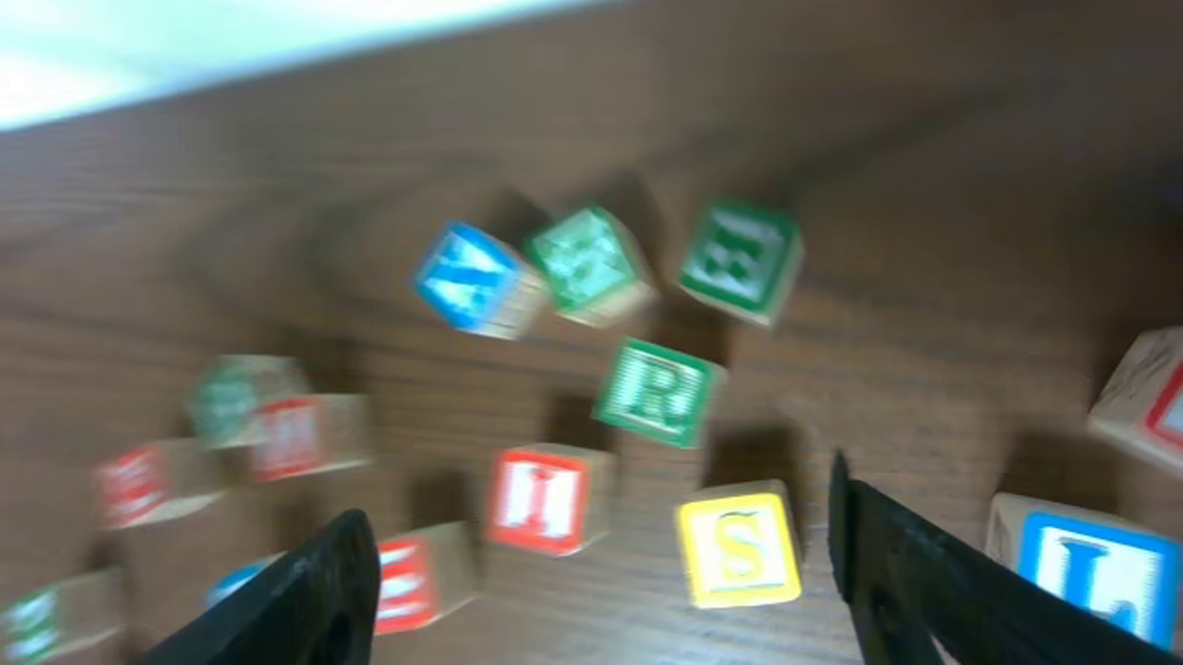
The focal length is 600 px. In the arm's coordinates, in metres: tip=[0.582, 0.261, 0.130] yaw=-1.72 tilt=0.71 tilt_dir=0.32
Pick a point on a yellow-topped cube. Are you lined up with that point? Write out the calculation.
Yellow-topped cube: pixel (732, 518)
Where the gripper would land if it went straight down: (696, 500)
Offset right in the picture: about 0.011 m
Offset up in the picture: about -0.004 m
Picture right, in the arm's axes = (cos(yaw), sin(yaw)) = (cos(-1.72), sin(-1.72)) = (-0.149, -0.989)
Picture up, in the arm's axes = (-sin(yaw), cos(yaw)) = (0.989, -0.149)
Move = offset right * picture right + offset up * picture up = 0.011 * (-0.149, -0.989) + (-0.004) * (0.989, -0.149) = (-0.006, -0.010) m
Goal = tip + move = (0.582, 0.261) + (-0.006, -0.010) = (0.576, 0.251) m
Distance to move = sqrt((-0.006)^2 + (-0.010)^2) = 0.012 m
Lined up (within 0.02 m)? 0.012 < 0.02, so yes
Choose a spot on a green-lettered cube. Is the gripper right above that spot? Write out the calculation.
Green-lettered cube: pixel (655, 398)
Where the gripper would land if it went straight down: (696, 500)
Offset right in the picture: about -0.012 m
Offset up in the picture: about 0.032 m
Picture right, in the arm's axes = (cos(yaw), sin(yaw)) = (cos(-1.72), sin(-1.72)) = (-0.149, -0.989)
Picture up, in the arm's axes = (-sin(yaw), cos(yaw)) = (0.989, -0.149)
Move = offset right * picture right + offset up * picture up = -0.012 * (-0.149, -0.989) + 0.032 * (0.989, -0.149) = (0.033, 0.007) m
Goal = tip + move = (0.582, 0.261) + (0.033, 0.007) = (0.615, 0.268) m
Distance to move = sqrt(0.033^2 + 0.007^2) = 0.034 m
Lined up (within 0.02 m)? 0.034 >= 0.02, so no
